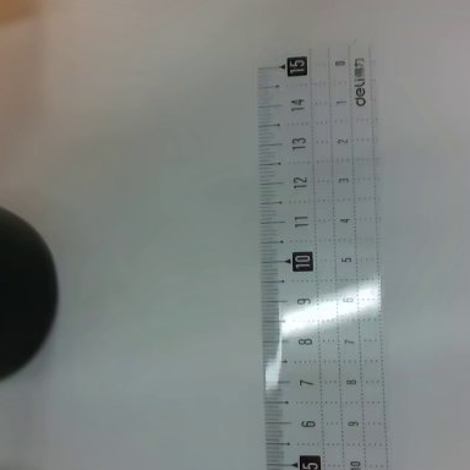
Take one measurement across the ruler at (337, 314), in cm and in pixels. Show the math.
Real size ≈ 4.3 cm
Edge pixels: (264, 318), (380, 313)
Size in pixels = √((380 − 264)² + (318 − 313)²) = 116 px
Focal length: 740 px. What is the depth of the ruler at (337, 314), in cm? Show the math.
Distance = focal length × real size ÷ size in pixels = 740 × 4.3 ÷ 116 = 27.4 cm
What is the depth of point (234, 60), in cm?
30.6
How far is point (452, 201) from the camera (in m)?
0.278
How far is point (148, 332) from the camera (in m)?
0.303
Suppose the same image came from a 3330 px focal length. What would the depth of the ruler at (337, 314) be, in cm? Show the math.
Distance = focal length × real size ÷ size in pixels = 3330 × 4.3 ÷ 116 = 123.4 cm
